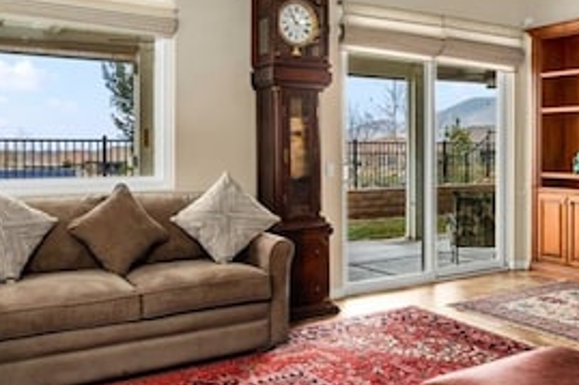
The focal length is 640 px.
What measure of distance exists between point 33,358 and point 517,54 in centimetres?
492

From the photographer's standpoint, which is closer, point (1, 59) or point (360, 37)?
point (1, 59)

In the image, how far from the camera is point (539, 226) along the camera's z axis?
5960mm

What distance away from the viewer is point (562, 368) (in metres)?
2.15

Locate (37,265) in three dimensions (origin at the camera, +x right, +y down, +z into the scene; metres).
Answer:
(-1.37, 0.39, 3.63)

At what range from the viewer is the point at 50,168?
4.33 meters

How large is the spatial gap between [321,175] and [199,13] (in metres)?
1.49

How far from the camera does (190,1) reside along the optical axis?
4.50 metres

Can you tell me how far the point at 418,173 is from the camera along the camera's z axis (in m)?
5.61

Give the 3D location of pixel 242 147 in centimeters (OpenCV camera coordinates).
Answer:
(-34, -34, 474)

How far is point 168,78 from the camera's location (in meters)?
4.52

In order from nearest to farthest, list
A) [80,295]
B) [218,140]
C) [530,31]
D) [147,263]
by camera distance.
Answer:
1. [80,295]
2. [147,263]
3. [218,140]
4. [530,31]

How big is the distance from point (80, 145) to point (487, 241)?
3.80 metres

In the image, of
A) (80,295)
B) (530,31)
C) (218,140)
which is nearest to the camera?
(80,295)

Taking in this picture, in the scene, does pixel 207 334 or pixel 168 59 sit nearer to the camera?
pixel 207 334

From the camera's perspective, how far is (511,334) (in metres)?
4.07

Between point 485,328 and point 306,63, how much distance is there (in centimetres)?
217

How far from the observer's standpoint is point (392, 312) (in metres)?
4.55

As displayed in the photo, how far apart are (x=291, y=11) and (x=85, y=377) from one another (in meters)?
2.71

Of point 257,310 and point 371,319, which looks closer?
point 257,310

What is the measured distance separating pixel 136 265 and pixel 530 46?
169 inches

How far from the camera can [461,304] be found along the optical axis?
480cm

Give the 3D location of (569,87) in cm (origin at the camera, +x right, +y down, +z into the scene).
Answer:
(268, -101, 597)
